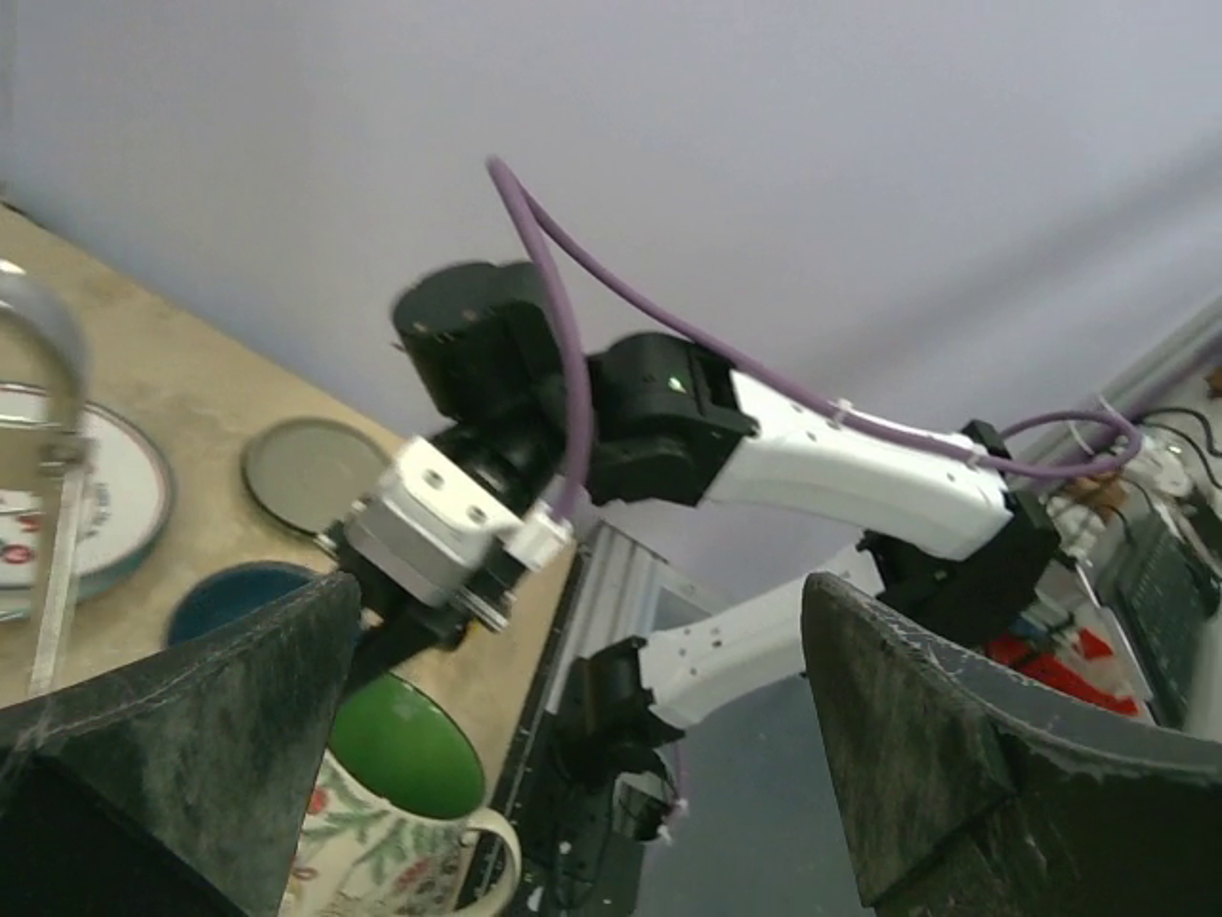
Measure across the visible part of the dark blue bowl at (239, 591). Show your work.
True size ≈ 9.5 cm
Edge pixels: (171, 622), (295, 564)
Size in the image = sqrt((295 - 171)^2 + (622 - 564)^2) = 137 px
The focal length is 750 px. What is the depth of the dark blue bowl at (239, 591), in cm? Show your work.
Distance = focal length * true size / size in the image = 750 * 9.5 / 137 = 52.0 cm
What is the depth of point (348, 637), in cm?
14.3
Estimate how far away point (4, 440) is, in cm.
20.8
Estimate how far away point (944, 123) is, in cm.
58.2
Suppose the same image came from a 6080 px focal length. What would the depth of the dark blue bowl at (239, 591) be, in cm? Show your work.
Distance = focal length * true size / size in the image = 6080 * 9.5 / 137 = 421.6 cm
